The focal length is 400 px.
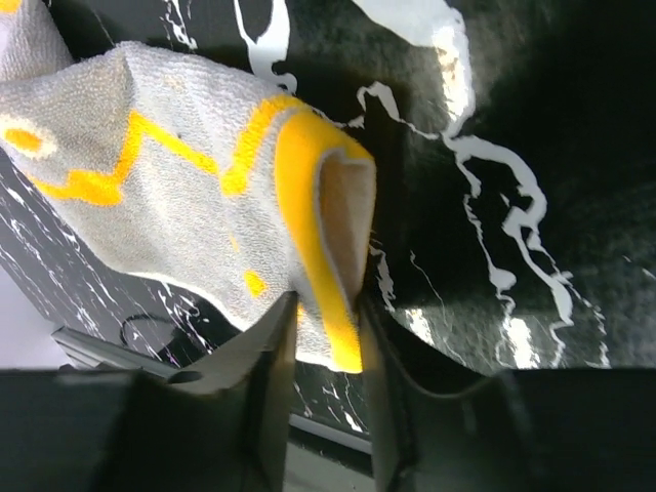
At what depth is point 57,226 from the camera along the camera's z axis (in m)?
0.323

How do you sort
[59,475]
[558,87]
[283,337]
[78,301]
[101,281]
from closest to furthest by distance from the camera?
[59,475], [558,87], [283,337], [101,281], [78,301]

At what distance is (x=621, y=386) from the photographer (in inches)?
1.30

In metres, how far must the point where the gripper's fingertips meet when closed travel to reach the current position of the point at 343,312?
0.016

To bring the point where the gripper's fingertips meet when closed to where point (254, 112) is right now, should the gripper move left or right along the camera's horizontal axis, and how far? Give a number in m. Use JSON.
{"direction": "left", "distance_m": 0.019}

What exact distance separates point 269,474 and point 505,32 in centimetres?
10.1

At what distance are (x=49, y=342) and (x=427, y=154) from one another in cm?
78.6

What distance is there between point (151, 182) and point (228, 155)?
6.1cm

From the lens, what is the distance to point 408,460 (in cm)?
6.1

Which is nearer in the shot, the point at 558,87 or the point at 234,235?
the point at 558,87

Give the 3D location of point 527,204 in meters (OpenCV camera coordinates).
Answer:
(0.047, -0.011, 0.097)

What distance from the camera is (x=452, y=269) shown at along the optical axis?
0.120 m

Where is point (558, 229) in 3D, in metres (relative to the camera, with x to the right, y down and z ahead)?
(0.054, -0.005, 0.096)

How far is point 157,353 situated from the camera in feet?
1.172

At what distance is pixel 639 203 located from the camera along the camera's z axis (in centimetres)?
8.3

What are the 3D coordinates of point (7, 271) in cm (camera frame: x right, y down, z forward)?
(-47.0, 3.0, 57.5)

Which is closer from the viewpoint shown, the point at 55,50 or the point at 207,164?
the point at 207,164

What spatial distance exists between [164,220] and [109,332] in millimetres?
316

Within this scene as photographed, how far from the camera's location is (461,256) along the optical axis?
11.6 centimetres

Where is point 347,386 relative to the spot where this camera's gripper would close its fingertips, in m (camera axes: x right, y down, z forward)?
(0.009, 0.047, 0.045)

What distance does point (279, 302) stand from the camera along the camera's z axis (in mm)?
131

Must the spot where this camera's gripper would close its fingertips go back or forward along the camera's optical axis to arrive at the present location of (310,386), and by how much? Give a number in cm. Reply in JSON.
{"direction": "forward", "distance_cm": 6.9}

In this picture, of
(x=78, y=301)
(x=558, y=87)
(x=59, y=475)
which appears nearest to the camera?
(x=59, y=475)

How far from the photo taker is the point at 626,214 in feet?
0.280

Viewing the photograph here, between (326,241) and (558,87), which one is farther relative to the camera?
(326,241)

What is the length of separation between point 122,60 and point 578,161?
0.457ft

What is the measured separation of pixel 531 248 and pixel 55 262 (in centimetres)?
43.3
